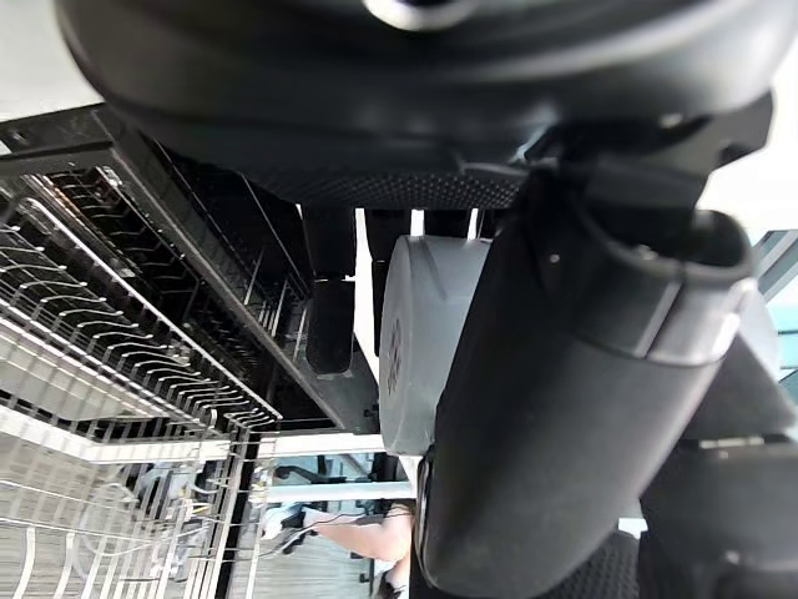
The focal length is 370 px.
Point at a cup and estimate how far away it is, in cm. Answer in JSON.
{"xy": [425, 350], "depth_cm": 9.1}
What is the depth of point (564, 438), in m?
0.05
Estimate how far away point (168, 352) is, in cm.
42.9
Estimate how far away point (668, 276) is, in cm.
4.0
